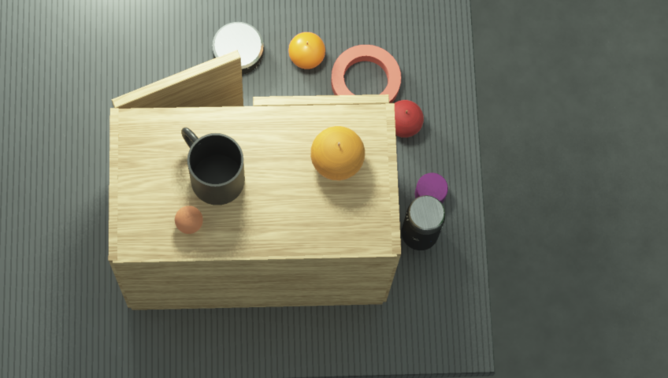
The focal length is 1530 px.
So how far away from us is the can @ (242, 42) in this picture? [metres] The depth of the can @ (242, 42) is 2.55 m.
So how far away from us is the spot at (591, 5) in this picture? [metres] The depth of the spot at (591, 5) is 3.59 m.
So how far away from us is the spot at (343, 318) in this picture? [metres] The depth of the spot at (343, 318) is 2.46 m.
